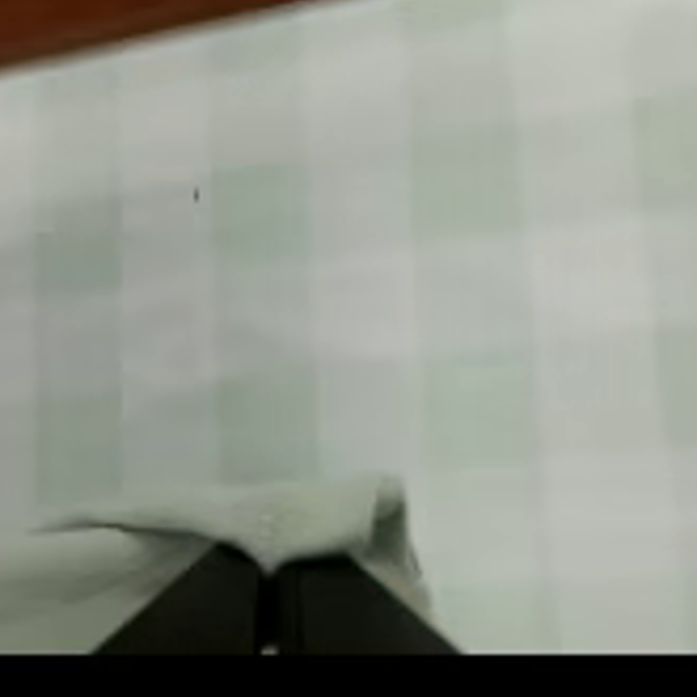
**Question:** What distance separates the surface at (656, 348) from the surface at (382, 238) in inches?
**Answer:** Around 4.1 inches

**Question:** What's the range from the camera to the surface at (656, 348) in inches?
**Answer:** Around 13.1 inches

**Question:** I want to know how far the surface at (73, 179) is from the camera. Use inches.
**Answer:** Around 15.6 inches

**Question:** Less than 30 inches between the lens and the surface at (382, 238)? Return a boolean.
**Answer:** True

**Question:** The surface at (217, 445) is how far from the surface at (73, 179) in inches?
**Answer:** Around 5.1 inches

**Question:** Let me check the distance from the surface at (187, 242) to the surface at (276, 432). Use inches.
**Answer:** Around 3.3 inches

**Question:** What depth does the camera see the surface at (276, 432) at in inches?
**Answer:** Around 14.1 inches

